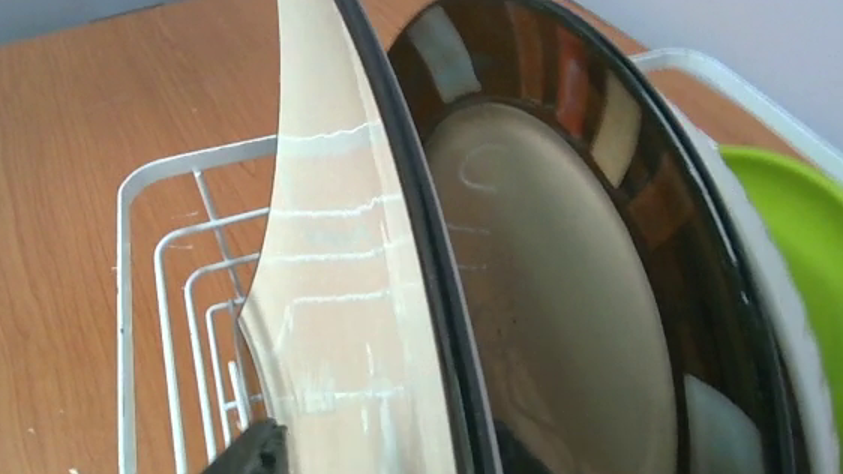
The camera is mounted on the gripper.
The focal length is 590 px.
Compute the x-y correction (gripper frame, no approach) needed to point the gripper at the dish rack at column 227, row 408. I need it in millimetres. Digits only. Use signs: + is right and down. [-79, 146]
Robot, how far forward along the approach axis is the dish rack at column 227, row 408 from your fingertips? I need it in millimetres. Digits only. 159
